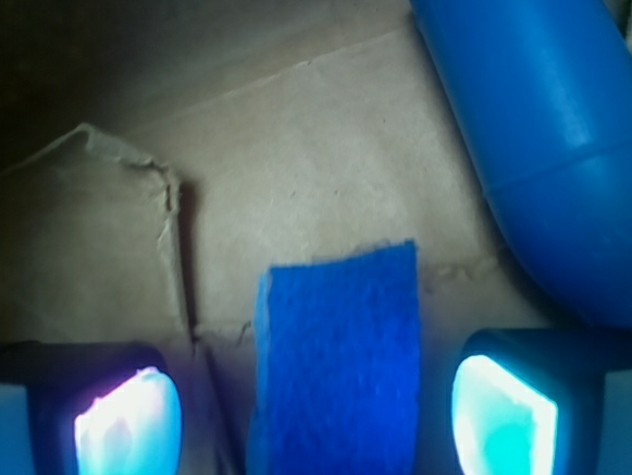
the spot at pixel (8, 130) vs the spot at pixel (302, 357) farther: The spot at pixel (8, 130).
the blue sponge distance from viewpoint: 6.1 centimeters.
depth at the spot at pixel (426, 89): 8.8 centimeters.
